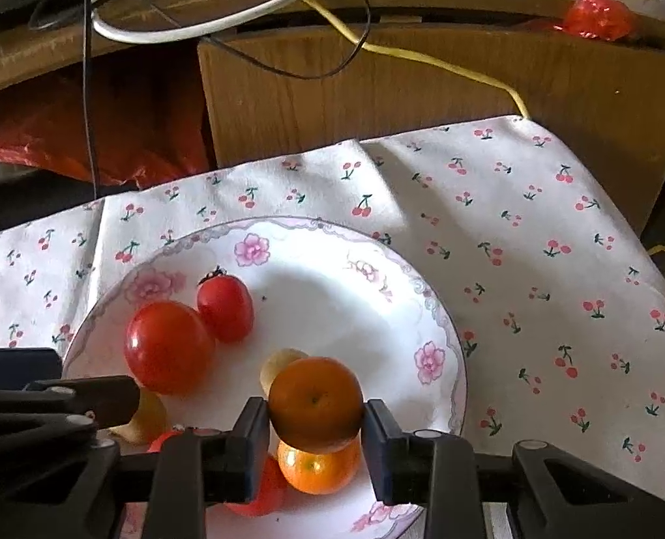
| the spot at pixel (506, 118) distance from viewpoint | 34.8 centimetres |
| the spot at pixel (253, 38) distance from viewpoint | 29.8 centimetres |
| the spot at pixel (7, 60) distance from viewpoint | 26.1 centimetres |
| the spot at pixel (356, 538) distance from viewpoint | 15.5 centimetres |
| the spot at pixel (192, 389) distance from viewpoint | 21.0 centimetres |
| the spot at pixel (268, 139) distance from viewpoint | 35.8 centimetres |
